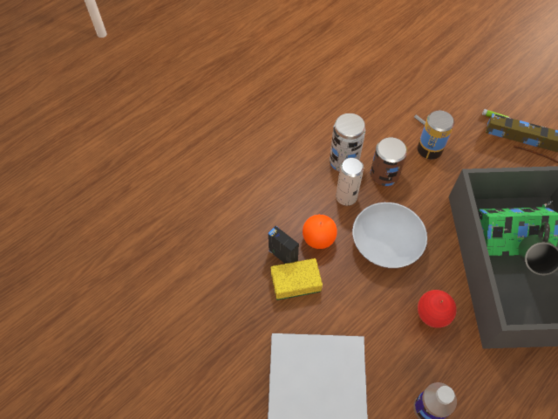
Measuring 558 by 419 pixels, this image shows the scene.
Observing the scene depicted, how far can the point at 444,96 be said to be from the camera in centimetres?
150.8

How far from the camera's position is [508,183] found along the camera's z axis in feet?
4.185

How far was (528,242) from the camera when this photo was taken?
3.765 feet

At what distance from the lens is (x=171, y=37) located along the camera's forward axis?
5.369 ft

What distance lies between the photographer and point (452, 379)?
1113 millimetres

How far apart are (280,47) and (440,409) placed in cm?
109.3

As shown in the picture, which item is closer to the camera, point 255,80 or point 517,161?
point 517,161

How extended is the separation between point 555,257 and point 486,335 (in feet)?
0.725

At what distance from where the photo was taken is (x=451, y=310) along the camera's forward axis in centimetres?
111.9

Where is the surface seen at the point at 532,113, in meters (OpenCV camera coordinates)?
(0.692, -0.263, 1.475)

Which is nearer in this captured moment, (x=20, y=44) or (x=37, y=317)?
(x=37, y=317)

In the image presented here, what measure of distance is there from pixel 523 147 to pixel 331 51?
602mm

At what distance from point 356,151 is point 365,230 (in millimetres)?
191

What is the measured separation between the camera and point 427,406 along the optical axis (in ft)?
3.269

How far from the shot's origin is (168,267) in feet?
4.089

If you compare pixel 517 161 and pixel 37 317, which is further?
pixel 517 161

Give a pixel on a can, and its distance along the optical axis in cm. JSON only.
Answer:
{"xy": [349, 181], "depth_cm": 123.2}

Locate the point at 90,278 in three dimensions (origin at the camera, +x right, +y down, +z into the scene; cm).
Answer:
(-43.1, 15.8, 123.3)
